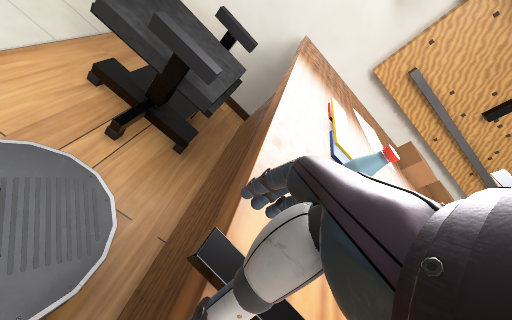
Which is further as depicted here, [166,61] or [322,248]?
[166,61]

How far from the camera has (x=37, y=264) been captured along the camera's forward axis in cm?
55.8

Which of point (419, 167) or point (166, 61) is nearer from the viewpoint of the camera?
point (166, 61)

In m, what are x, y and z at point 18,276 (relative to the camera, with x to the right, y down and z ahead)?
(-0.575, 0.282, 0.529)

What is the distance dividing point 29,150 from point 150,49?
52.3 centimetres

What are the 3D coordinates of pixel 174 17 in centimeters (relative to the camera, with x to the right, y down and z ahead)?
(-39.8, -69.6, 106.7)

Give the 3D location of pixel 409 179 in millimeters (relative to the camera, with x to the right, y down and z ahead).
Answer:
(927, 118, 1318)

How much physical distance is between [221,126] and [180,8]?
833 millimetres

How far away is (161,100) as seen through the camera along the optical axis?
4.065 ft

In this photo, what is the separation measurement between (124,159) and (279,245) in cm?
123.1

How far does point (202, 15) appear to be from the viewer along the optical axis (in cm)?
164.2

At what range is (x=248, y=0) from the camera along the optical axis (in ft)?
4.99

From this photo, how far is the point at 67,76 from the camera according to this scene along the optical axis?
112.2 centimetres

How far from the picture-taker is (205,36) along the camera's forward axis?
1.19m

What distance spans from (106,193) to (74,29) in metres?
1.17

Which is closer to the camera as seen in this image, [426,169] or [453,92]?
[426,169]

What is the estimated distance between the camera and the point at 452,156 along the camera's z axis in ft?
5.70

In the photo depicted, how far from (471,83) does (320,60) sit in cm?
102.8

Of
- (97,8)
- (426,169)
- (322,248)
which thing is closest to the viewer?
(322,248)

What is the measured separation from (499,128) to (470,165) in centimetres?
33.4

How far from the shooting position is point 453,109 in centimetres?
154.3

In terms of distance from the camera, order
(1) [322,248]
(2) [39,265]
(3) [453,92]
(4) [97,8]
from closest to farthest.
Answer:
(1) [322,248], (2) [39,265], (4) [97,8], (3) [453,92]

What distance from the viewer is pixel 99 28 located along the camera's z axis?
142.0 centimetres
